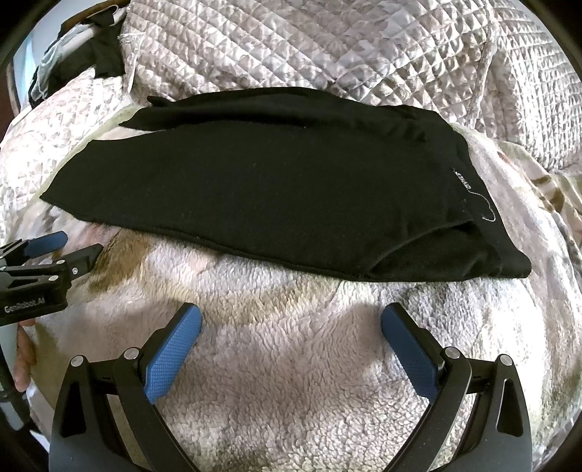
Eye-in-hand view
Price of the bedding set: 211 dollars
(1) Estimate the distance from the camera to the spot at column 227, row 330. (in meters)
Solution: Approx. 0.100 metres
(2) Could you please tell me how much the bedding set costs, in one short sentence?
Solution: The bedding set costs 211 dollars.
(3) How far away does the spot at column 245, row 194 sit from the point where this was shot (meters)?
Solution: Approx. 0.148 metres
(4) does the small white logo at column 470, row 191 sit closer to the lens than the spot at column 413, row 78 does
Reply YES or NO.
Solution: YES
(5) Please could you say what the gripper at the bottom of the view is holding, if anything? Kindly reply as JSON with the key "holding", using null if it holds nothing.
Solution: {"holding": null}
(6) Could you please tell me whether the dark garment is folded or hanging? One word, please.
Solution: Folded
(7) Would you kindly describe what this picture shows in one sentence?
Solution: A folded black garment lies on a pale, rumpled fabric surface with quilted material behind it, while black gripper jaws with blue pads reach in from the edges of the view.
